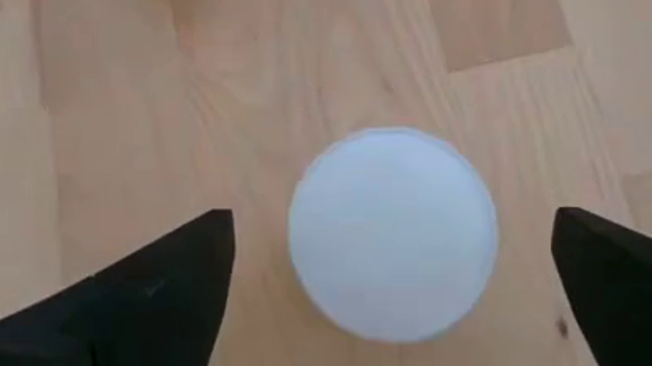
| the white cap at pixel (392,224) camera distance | 112 millimeters |
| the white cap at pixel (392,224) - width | 43 millimeters |
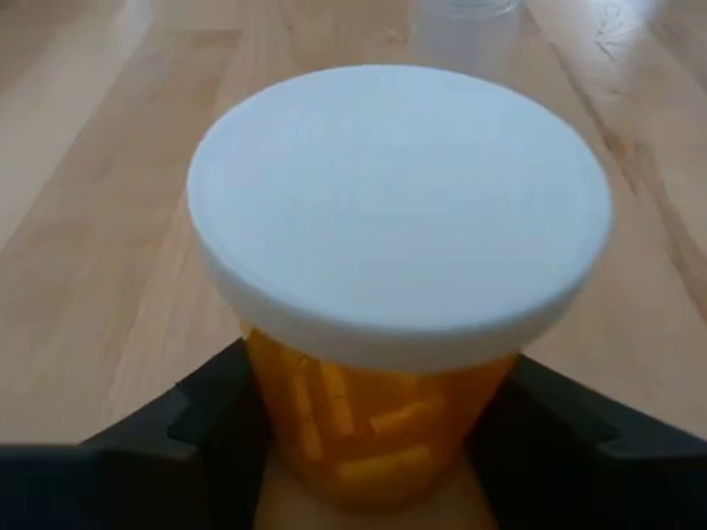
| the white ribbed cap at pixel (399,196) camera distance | 48 millimeters |
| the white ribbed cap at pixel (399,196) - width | 40 millimeters |
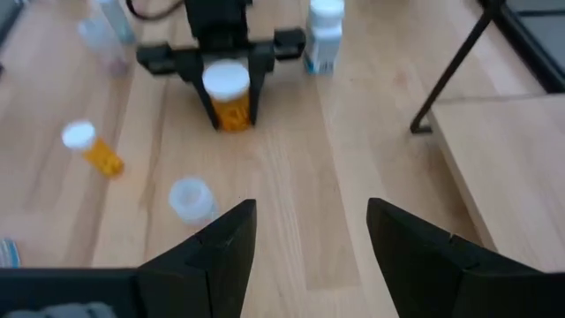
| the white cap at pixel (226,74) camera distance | 288 millimeters |
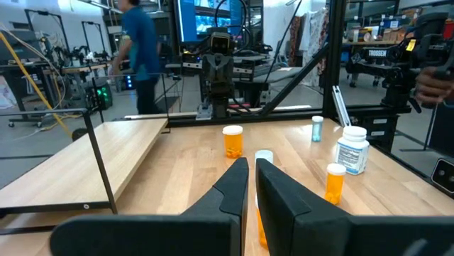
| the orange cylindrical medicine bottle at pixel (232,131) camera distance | 507 millimeters |
